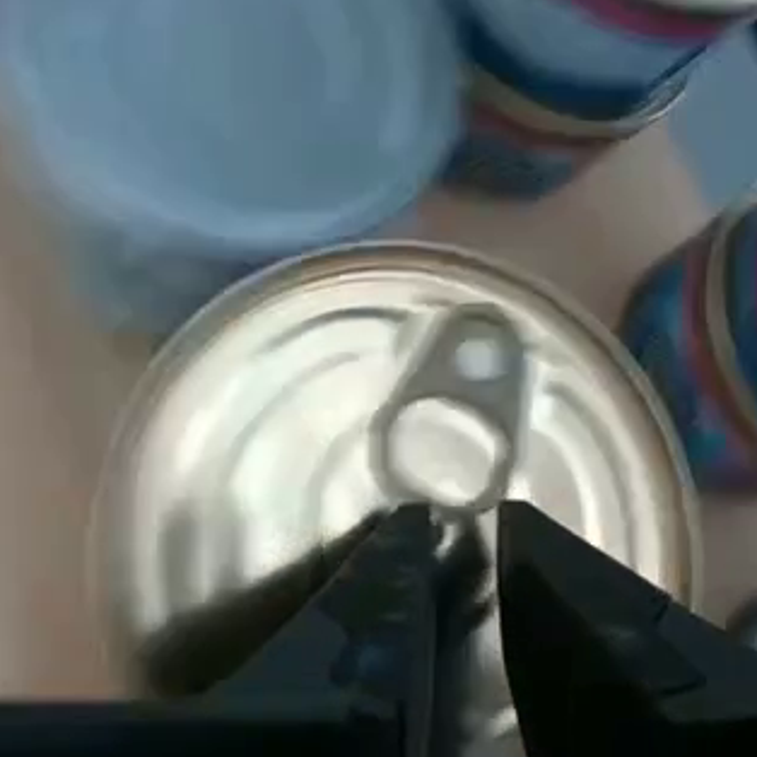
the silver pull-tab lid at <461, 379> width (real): 2.1 cm
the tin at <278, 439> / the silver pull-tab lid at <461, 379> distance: 2.9 cm
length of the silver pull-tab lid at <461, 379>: 3.1 cm
